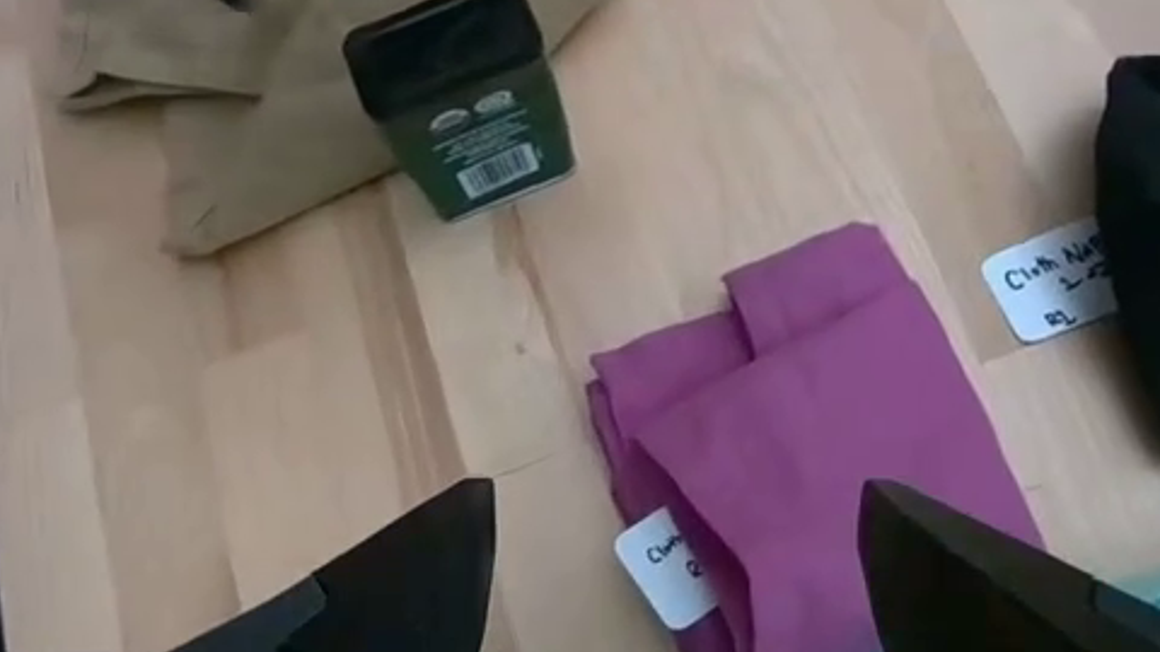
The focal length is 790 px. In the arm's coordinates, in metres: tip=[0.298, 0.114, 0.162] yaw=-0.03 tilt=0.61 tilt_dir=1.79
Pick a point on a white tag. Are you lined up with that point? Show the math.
White tag: pixel (660, 563)
Going straight down, the gripper lands at: (711, 532)
Gap right in the image: about -0.017 m
Gap up in the image: about -0.009 m
Image right, in the arm's axes = (cos(yaw), sin(yaw)) = (cos(-0.03), sin(-0.03)) = (1.000, -0.030)
Image up, in the arm's axes = (-sin(yaw), cos(yaw)) = (0.030, 1.000)
Move = gap right * image right + gap up * image up = -0.017 * (1.000, -0.030) + (-0.009) * (0.030, 1.000) = (-0.017, -0.008) m
Target = tip + move = (0.298, 0.114) + (-0.017, -0.008) = (0.281, 0.106) m
Length of the move = sqrt((-0.017)^2 + (-0.008)^2) = 0.019 m
Lined up (within 0.02 m)? 0.019 < 0.02, so yes
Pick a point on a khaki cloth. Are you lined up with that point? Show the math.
Khaki cloth: pixel (274, 143)
Going straight down, the gripper lands at: (711, 532)
Gap right in the image: about -0.162 m
Gap up in the image: about 0.145 m
Image right, in the arm's axes = (cos(yaw), sin(yaw)) = (cos(-0.03), sin(-0.03)) = (1.000, -0.030)
Image up, in the arm's axes = (-sin(yaw), cos(yaw)) = (0.030, 1.000)
Move = gap right * image right + gap up * image up = -0.162 * (1.000, -0.030) + 0.145 * (0.030, 1.000) = (-0.158, 0.150) m
Target = tip + move = (0.298, 0.114) + (-0.158, 0.150) = (0.140, 0.264) m
Length of the move = sqrt((-0.158)^2 + 0.150^2) = 0.218 m
Lined up (within 0.02 m)? 0.218 >= 0.02, so no
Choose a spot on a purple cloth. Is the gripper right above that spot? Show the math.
Purple cloth: pixel (796, 397)
Going straight down, the gripper lands at: (711, 532)
Gap right in the image: about 0.026 m
Gap up in the image: about 0.041 m
Image right, in the arm's axes = (cos(yaw), sin(yaw)) = (cos(-0.03), sin(-0.03)) = (1.000, -0.030)
Image up, in the arm's axes = (-sin(yaw), cos(yaw)) = (0.030, 1.000)
Move = gap right * image right + gap up * image up = 0.026 * (1.000, -0.030) + 0.041 * (0.030, 1.000) = (0.027, 0.040) m
Target = tip + move = (0.298, 0.114) + (0.027, 0.040) = (0.325, 0.154) m
Length of the move = sqrt(0.027^2 + 0.040^2) = 0.048 m
Lined up (within 0.02 m)? 0.048 >= 0.02, so no
